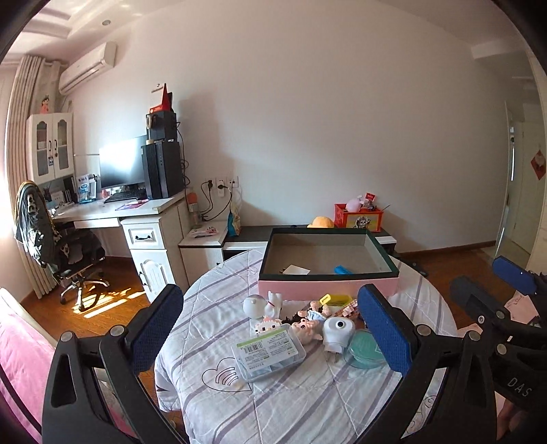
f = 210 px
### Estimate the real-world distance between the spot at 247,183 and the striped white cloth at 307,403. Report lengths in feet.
~4.8ft

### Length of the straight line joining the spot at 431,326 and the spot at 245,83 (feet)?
~5.5ft

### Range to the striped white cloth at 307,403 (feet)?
~0.6ft

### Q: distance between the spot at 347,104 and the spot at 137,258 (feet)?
~6.1ft

